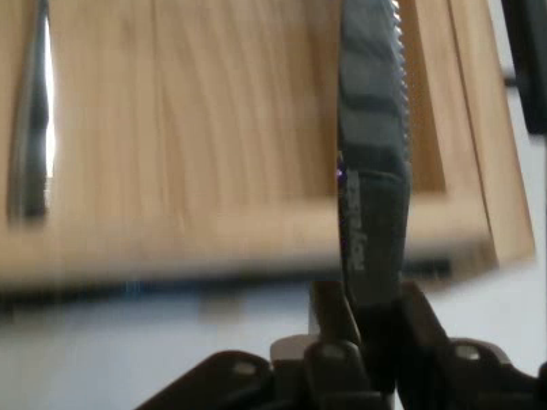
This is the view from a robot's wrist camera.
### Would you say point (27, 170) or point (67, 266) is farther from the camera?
point (27, 170)

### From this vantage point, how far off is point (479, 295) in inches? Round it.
17

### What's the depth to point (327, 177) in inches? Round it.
17

